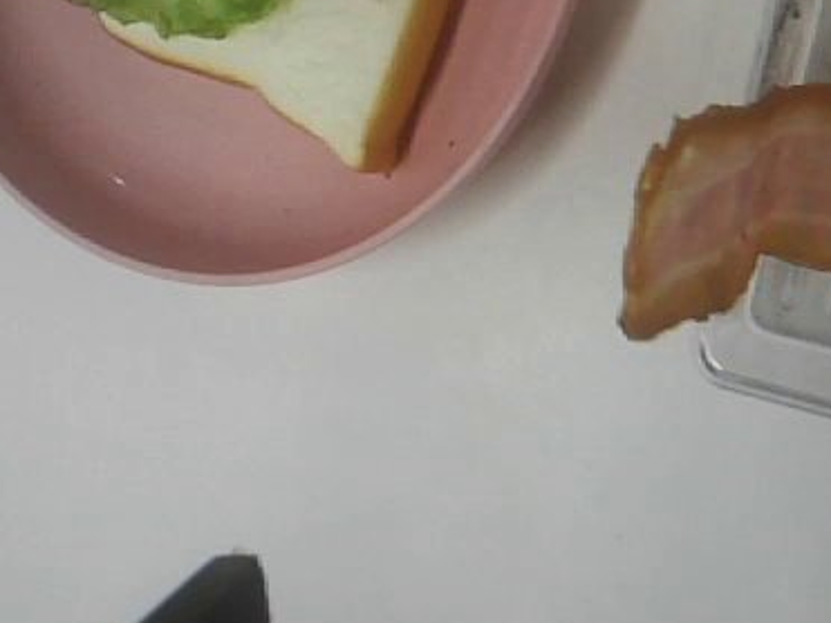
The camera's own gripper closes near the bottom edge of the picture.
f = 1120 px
Is the fingertip distance to the white bread slice @ (341,57) shorter than 40 cm? Reply YES or NO.
Answer: YES
How much space is there between your fingertips and the plate @ (166,166)?
Answer: 24.6 cm
